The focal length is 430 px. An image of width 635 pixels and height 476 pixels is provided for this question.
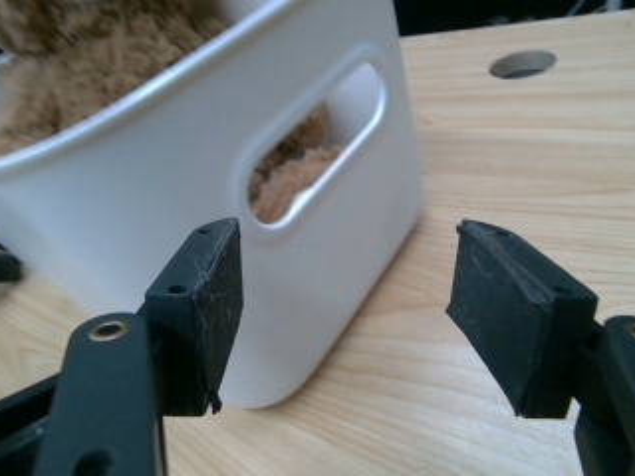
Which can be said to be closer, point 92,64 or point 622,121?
point 92,64

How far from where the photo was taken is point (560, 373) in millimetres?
75

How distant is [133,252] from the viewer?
0.124 meters

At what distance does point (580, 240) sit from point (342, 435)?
147mm

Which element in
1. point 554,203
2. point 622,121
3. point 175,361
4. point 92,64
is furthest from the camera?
point 622,121

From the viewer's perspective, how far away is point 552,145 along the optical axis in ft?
0.884

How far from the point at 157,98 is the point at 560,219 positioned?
20.5 cm

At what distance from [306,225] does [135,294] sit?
63 mm

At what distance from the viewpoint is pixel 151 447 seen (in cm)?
4.8

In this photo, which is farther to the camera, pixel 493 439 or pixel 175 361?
pixel 493 439

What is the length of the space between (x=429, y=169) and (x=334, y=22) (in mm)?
164

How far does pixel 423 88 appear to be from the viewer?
37.8 cm

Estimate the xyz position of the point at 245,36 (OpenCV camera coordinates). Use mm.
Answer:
(-21, -59, 126)

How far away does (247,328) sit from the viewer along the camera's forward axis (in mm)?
157

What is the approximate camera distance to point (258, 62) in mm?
131

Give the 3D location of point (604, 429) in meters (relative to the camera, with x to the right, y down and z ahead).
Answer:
(0.045, 0.030, 0.067)

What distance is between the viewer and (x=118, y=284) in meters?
0.132

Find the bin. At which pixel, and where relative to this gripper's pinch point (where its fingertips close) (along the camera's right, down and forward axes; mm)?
[139,169], offset (-57, -26, 7)
